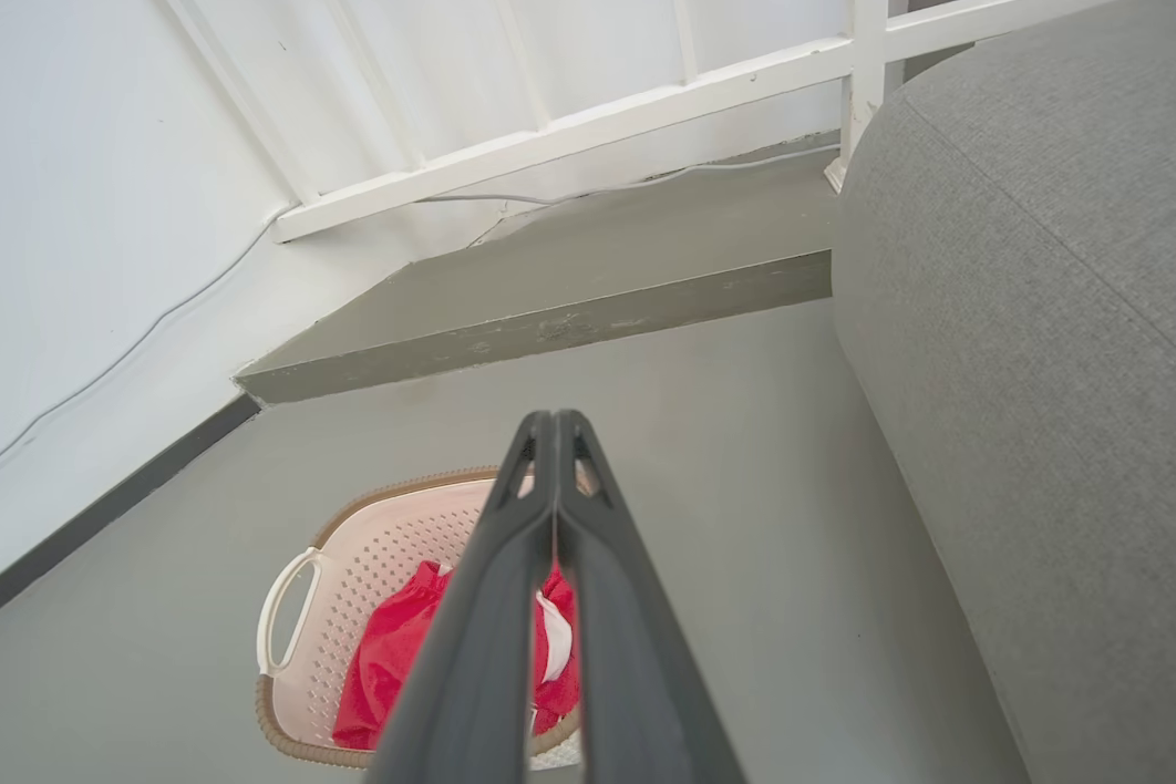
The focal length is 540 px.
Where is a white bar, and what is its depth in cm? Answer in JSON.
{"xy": [814, 62], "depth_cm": 62.6}
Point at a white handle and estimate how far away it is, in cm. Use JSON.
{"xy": [311, 558], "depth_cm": 48.1}
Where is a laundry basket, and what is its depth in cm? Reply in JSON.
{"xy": [405, 525], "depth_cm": 52.7}
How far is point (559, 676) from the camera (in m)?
0.404
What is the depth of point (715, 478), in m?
0.553
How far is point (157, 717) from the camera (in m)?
0.570
